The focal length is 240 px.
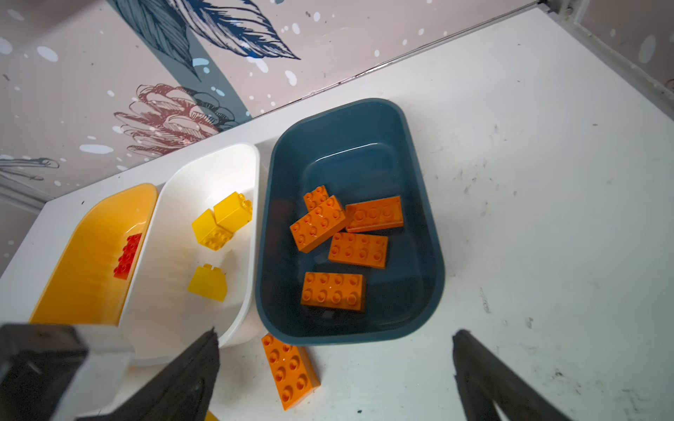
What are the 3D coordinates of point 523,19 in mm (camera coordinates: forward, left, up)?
(353, -283, 263)

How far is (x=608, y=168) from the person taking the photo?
0.228m

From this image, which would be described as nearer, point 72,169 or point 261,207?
point 261,207

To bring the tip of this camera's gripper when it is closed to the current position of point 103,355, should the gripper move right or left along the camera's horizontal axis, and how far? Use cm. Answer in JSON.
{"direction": "left", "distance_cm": 10.8}

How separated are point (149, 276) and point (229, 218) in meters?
0.111

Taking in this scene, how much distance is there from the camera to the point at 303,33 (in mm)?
398

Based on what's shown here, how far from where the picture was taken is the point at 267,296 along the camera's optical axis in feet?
0.726

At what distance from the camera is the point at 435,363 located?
0.204 meters

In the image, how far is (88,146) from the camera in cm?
52.6

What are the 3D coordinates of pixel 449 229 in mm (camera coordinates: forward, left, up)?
(250, -121, -21)

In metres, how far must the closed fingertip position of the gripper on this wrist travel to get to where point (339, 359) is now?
0.159

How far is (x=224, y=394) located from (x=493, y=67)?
1.659 ft

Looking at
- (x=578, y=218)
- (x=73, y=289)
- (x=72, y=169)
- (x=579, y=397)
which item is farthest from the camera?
(x=72, y=169)

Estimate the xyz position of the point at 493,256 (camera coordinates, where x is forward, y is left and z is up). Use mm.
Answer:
(226, -152, -43)

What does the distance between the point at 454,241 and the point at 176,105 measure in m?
0.546

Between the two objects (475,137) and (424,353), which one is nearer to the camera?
(424,353)

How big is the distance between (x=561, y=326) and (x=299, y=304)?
23.1cm

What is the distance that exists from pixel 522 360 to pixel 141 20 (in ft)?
2.026

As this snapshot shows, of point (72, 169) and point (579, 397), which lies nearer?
point (579, 397)

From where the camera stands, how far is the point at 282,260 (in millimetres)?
257

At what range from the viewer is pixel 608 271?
0.195 m

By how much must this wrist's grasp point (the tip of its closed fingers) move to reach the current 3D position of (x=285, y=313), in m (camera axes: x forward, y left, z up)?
(0.136, 0.049, -0.045)

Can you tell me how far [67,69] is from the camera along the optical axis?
1.338ft

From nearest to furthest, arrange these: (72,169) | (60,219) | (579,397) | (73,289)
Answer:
(579,397)
(73,289)
(60,219)
(72,169)

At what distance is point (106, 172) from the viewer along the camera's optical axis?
58.8 centimetres

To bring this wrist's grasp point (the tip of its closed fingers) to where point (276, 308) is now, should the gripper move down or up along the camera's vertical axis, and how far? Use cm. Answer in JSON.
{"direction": "down", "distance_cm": 3.8}

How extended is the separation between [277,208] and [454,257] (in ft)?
0.636
